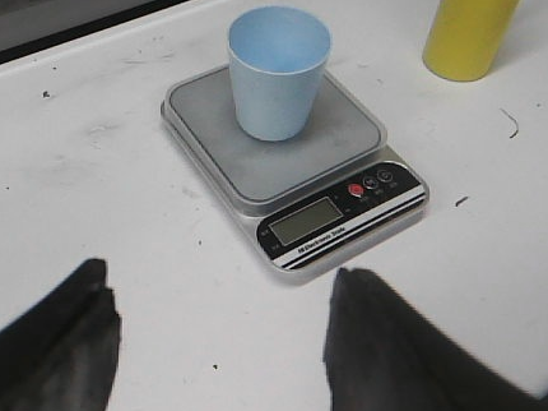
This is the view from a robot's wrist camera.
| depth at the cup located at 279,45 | 19.0 in. |
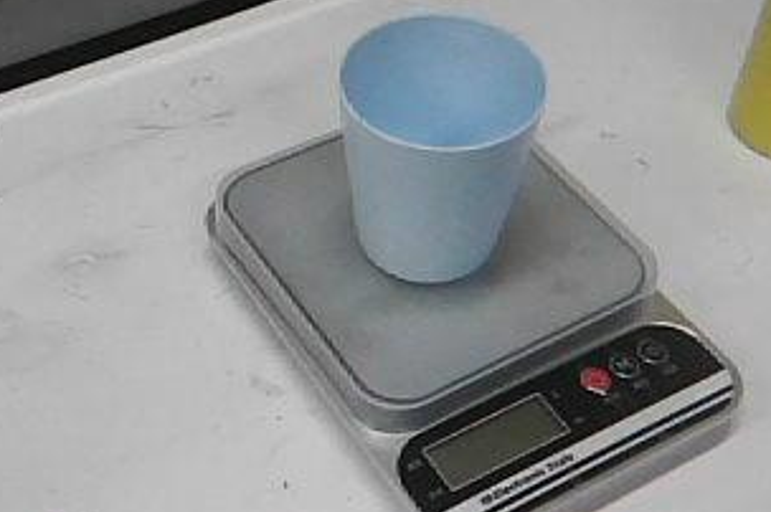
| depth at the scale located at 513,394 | 18.8 in. |
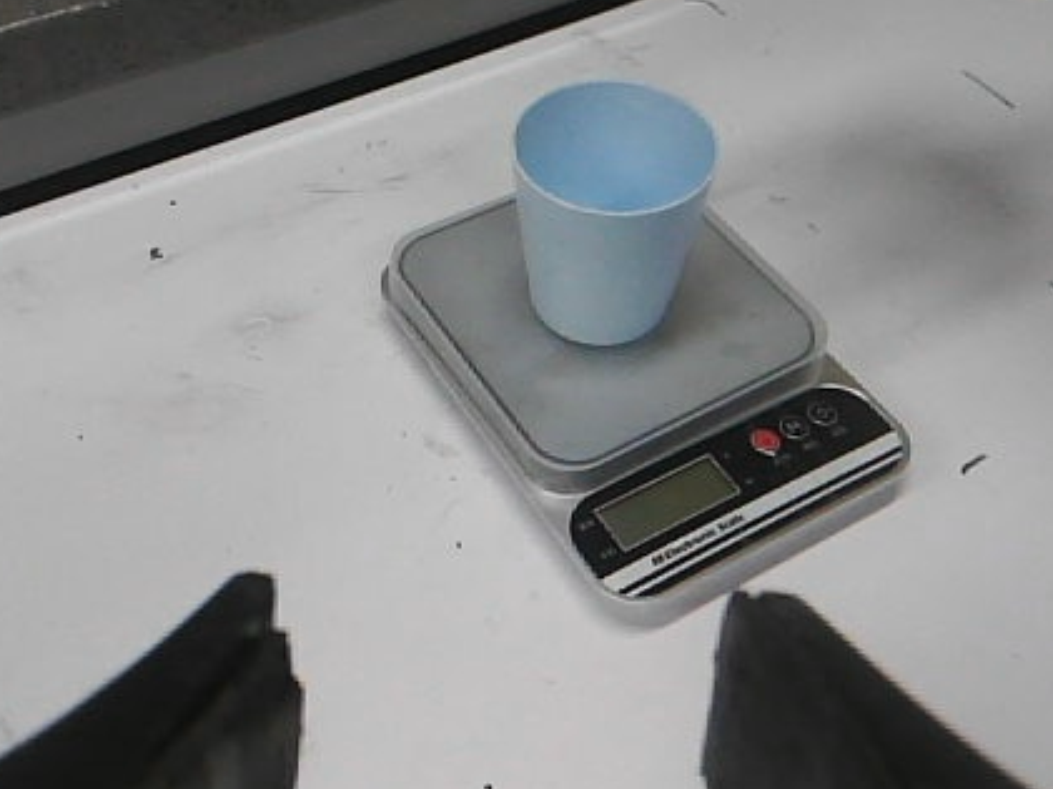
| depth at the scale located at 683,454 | 18.8 in. |
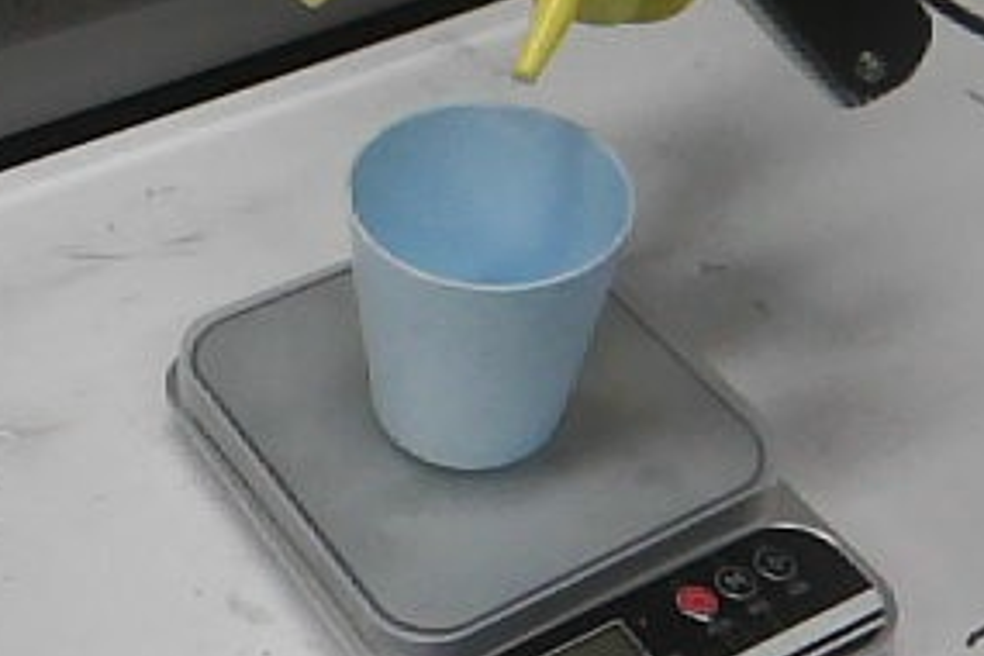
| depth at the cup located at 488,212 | 19.0 in. |
